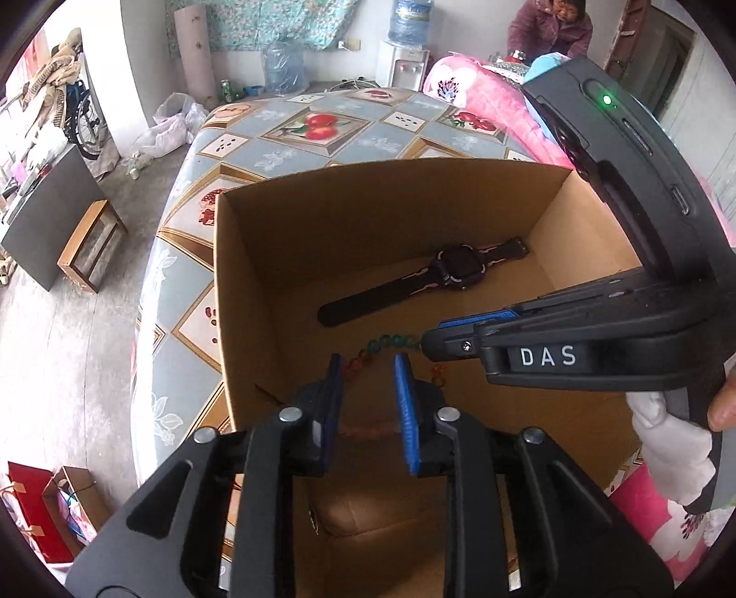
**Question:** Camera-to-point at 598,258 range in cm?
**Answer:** 20.4 cm.

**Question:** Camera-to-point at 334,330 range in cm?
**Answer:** 22.8 cm.

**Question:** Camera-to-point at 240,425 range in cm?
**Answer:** 9.0 cm.

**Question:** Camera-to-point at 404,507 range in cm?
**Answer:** 16.4 cm.

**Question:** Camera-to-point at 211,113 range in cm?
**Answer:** 42.8 cm.

